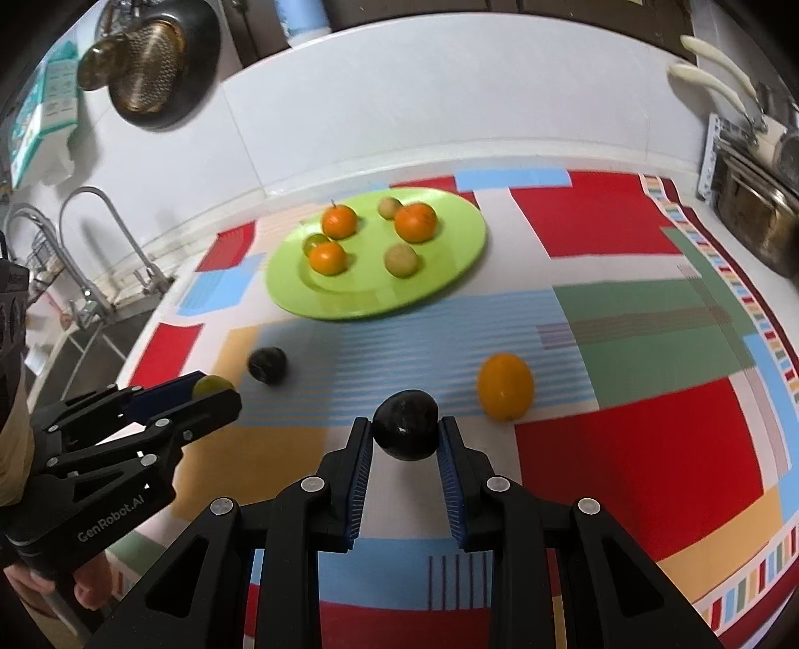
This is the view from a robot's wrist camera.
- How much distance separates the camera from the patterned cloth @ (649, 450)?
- The camera is 0.127 metres from the patterned cloth @ (649, 450).
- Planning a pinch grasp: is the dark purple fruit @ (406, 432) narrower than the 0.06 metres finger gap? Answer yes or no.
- yes
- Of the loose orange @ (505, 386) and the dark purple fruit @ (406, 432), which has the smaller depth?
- The closer one is the dark purple fruit.
